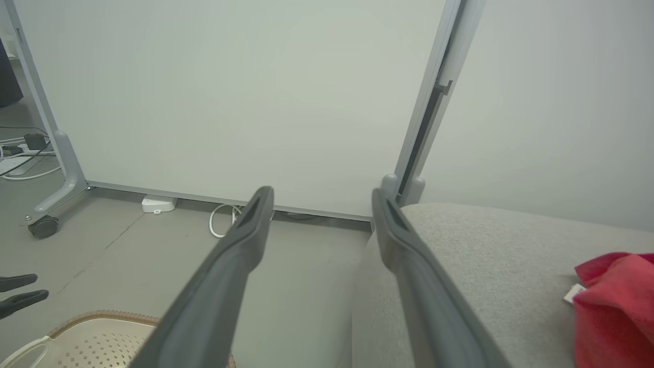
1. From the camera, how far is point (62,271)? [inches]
about 22.3 inches
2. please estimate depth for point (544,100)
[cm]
about 56.2 centimeters
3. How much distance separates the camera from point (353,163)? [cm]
about 68.0 centimeters
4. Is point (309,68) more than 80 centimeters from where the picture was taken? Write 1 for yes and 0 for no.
0
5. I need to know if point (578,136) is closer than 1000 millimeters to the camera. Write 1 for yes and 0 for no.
1
